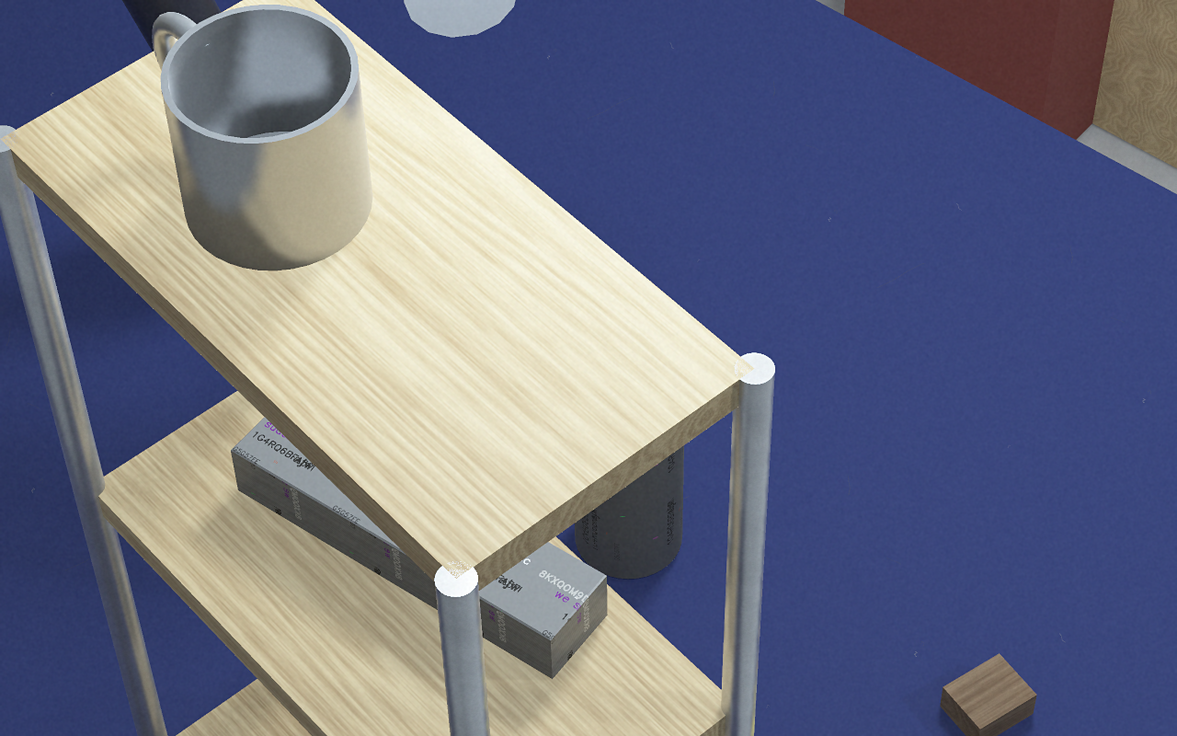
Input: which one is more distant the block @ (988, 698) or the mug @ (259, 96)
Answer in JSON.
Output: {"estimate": "block"}
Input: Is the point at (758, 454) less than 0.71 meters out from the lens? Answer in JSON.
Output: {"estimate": false}
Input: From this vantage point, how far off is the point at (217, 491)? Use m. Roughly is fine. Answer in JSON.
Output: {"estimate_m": 1.4}
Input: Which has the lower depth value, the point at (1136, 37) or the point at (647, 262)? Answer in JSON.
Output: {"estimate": "point at (647, 262)"}
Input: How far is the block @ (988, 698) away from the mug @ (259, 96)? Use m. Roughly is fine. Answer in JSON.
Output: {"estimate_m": 0.6}
